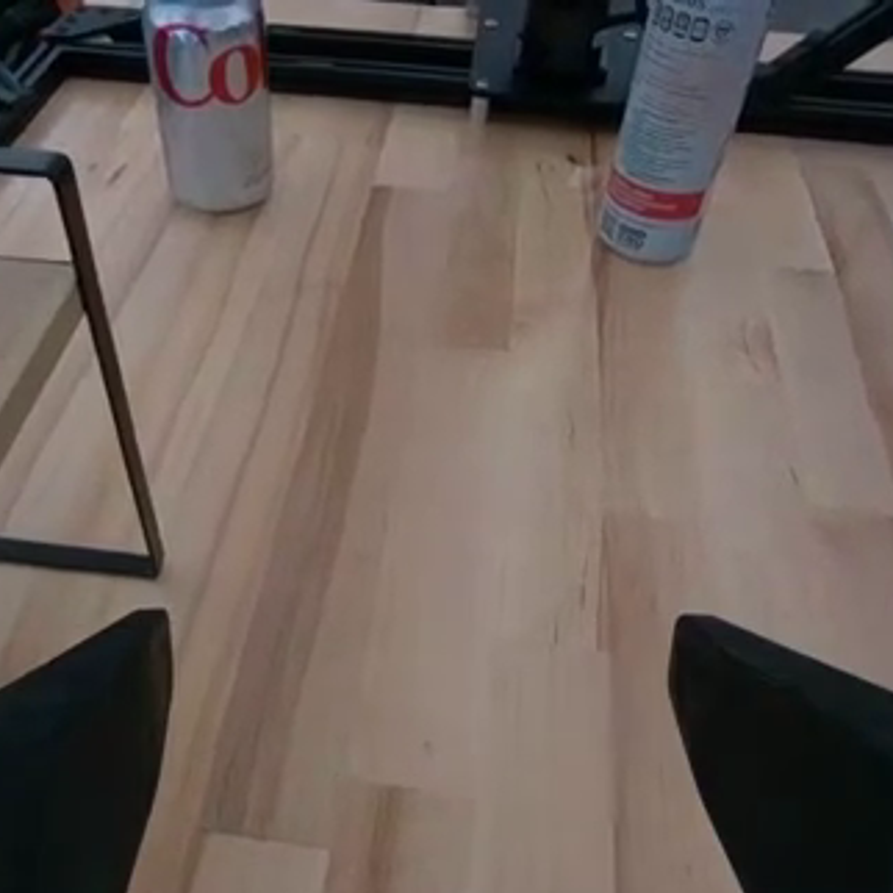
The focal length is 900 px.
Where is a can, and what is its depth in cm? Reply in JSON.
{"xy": [680, 167], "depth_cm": 47.2}
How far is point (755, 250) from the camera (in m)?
0.53
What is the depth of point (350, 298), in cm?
49.4
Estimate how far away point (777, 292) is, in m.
0.51
